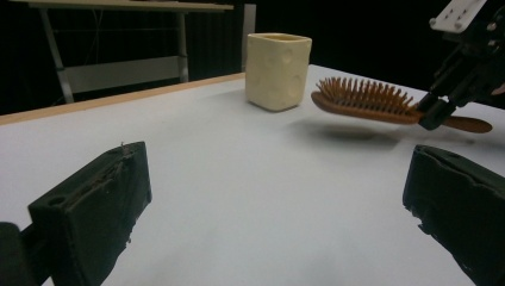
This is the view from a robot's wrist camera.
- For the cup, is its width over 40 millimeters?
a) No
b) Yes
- b
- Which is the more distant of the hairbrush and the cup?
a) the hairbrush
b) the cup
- b
